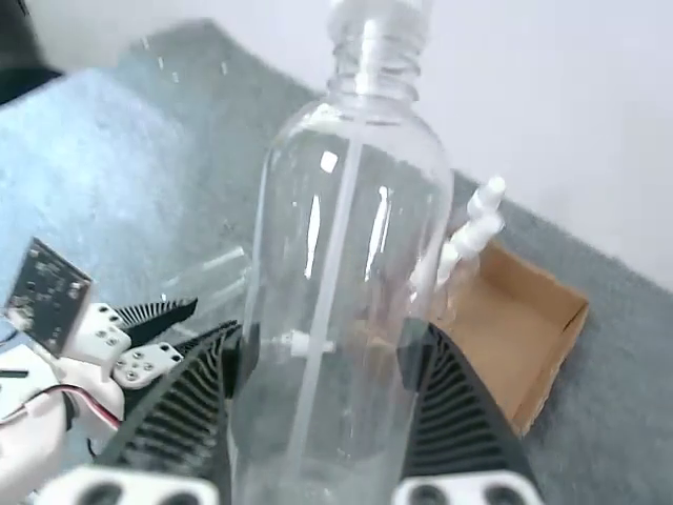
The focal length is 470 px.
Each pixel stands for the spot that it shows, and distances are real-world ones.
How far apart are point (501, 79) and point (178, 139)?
1.306 feet

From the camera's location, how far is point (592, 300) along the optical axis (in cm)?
47.9

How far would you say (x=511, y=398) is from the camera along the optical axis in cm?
41.1

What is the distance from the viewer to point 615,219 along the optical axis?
50.3cm

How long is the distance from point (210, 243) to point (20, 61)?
1.094 meters

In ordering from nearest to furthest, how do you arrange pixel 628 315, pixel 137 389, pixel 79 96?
pixel 137 389 < pixel 628 315 < pixel 79 96

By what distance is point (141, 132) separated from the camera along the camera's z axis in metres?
0.622

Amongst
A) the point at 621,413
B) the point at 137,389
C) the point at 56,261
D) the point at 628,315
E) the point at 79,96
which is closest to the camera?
the point at 56,261

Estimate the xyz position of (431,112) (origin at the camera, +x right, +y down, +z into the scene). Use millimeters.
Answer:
(102, -170, 572)

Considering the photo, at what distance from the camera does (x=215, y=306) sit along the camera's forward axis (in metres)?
0.457

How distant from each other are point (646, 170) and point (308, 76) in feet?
1.441

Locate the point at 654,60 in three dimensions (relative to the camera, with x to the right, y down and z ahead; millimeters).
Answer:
(256, -160, 394)

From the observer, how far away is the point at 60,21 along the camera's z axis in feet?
3.581

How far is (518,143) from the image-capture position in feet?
1.714

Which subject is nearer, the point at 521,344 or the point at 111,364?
the point at 111,364

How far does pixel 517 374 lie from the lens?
16.76 inches

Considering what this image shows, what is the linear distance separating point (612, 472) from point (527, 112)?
343 mm

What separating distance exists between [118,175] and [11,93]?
2.709 ft

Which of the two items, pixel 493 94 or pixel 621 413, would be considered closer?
pixel 621 413

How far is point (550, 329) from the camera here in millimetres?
456

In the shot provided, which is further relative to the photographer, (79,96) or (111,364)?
(79,96)

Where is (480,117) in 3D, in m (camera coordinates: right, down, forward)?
(0.150, -0.153, 0.534)

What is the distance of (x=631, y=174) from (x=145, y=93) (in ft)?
2.030
